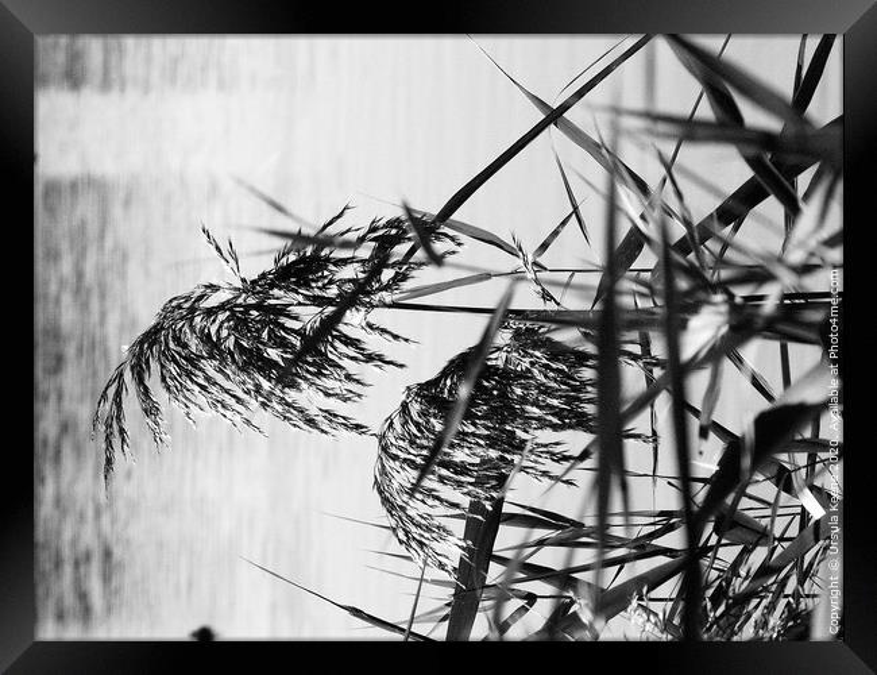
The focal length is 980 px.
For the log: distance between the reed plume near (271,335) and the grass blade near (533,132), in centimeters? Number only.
24.1
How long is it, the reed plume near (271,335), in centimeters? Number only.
30.0
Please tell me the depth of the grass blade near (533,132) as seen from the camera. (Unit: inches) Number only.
28.0
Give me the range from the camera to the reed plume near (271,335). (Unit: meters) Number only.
0.722
